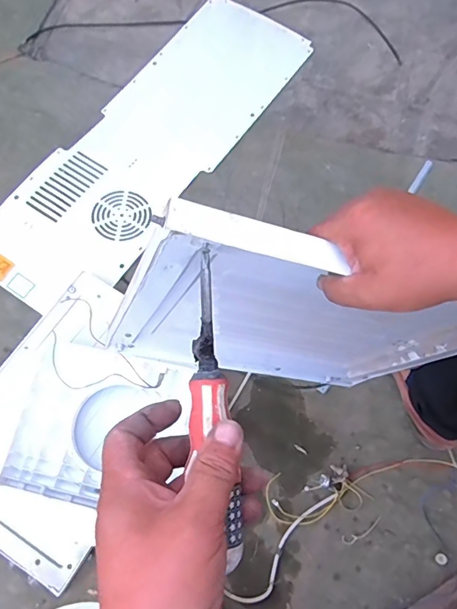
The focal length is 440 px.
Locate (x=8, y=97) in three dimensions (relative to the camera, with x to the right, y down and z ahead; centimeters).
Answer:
(-46.3, -43.3, 96.3)

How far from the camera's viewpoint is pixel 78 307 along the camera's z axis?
74.8 cm

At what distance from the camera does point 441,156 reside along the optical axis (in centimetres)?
94.2

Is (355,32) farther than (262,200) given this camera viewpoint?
Yes

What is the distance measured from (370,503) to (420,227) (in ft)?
1.78

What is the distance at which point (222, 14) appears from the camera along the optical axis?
107.7 centimetres

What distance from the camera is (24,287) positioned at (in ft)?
2.65

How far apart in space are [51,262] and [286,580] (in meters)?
0.68

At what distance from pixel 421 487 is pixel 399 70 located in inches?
34.82

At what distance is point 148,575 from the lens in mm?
195

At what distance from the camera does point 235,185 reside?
89.8 cm

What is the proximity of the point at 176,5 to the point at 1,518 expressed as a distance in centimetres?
115.4

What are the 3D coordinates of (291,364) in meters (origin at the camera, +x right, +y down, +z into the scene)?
(0.086, 0.084, 0.596)

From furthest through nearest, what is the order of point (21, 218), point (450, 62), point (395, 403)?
point (450, 62)
point (21, 218)
point (395, 403)

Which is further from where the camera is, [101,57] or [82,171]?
[101,57]

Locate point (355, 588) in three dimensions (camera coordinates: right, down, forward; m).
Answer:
(0.189, 0.425, 0.627)

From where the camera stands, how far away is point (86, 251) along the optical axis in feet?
2.73

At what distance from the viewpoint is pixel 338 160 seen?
890 millimetres

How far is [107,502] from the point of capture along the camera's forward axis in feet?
0.74

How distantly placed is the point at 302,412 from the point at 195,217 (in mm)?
529

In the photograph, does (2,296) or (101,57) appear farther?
(101,57)

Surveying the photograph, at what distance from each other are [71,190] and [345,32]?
2.386 ft

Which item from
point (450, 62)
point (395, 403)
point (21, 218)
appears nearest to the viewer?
point (395, 403)
